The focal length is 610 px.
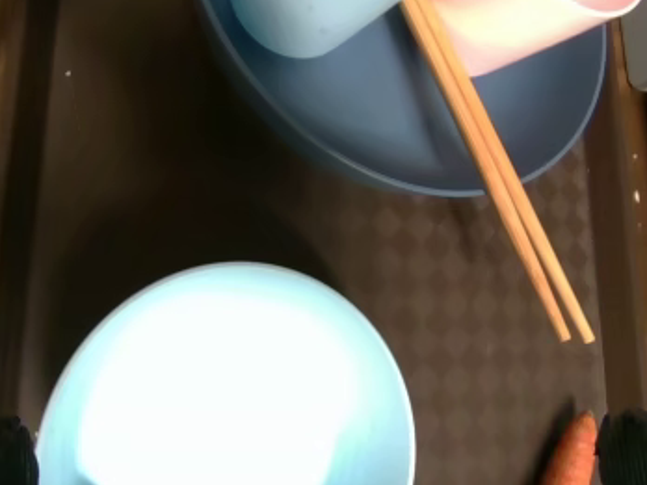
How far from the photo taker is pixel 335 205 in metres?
0.264

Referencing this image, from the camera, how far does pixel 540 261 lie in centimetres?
22.6

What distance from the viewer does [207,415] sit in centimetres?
22.2

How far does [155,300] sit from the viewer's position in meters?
0.186

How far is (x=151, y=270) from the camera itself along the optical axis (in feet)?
0.744

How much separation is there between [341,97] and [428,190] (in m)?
0.071

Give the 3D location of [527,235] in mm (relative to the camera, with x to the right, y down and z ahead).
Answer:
(76, -3, 226)

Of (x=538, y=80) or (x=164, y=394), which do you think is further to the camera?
(x=538, y=80)

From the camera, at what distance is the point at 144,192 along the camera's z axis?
23.0 centimetres

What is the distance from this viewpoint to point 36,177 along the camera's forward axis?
0.707 ft

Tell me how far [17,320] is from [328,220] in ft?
0.413

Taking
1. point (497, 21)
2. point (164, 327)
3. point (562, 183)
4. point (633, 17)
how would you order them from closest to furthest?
1. point (164, 327)
2. point (497, 21)
3. point (562, 183)
4. point (633, 17)

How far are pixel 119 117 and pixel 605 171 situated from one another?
0.258m

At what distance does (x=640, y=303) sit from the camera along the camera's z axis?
1.079ft

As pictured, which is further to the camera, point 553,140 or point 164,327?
point 553,140

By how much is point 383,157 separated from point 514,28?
0.075 meters

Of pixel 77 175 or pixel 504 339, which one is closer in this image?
pixel 77 175

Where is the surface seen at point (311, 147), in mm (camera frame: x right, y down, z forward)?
(-5, -35, 224)

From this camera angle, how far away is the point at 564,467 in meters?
0.274

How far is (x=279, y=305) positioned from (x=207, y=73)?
10.4 centimetres

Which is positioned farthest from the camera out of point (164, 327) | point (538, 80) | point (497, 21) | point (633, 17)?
point (633, 17)

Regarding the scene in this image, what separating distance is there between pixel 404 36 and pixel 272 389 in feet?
0.572

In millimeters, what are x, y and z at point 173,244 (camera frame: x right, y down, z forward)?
(-58, 1, 232)
